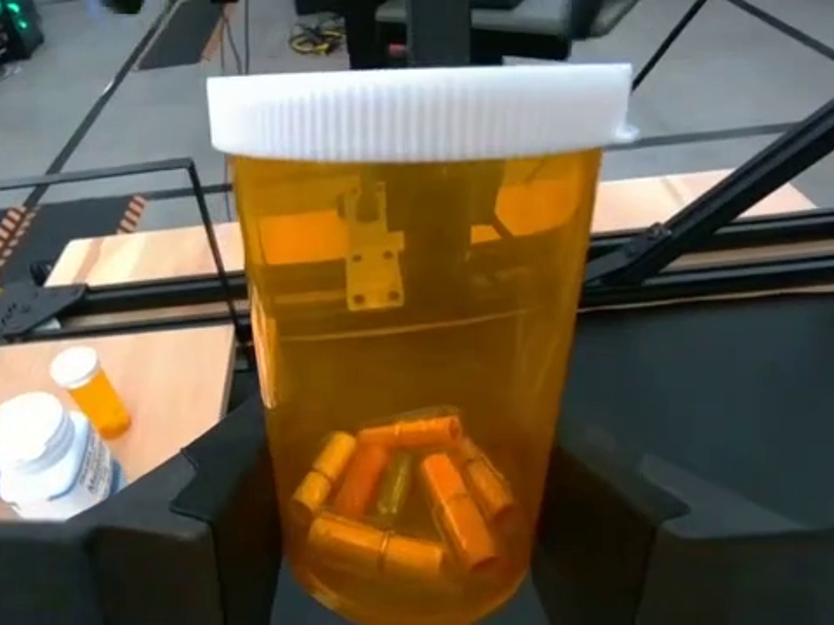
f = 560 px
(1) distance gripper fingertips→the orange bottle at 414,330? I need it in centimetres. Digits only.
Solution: 4.6
